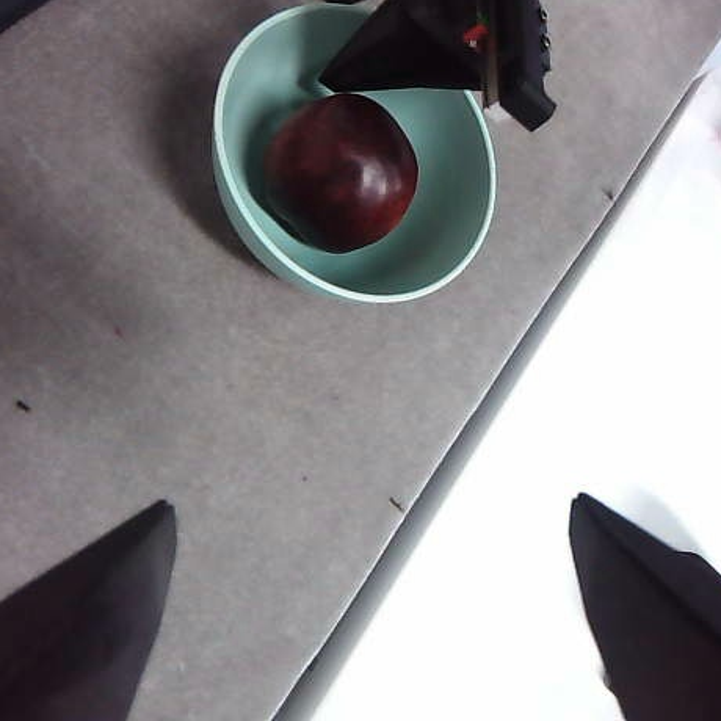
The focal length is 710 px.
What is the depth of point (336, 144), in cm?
27.1
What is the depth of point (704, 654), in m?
0.080
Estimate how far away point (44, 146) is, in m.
0.279
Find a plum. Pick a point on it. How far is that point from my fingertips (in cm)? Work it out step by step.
Where the fingertips would meet: at (380, 516), depth: about 12.3 cm
Plum: at (340, 173), depth: about 27.1 cm
Ahead = object depth - fingertip depth = 27.1 - 12.3 = 14.8 cm
Right of the fingertips: about -1.4 cm
Down from the fingertips: about -9.6 cm
Total distance = sqrt(ahead^2 + right^2 + down^2) = sqrt(14.8^2 + (-1.4)^2 + (-9.6)^2) = 17.7 cm
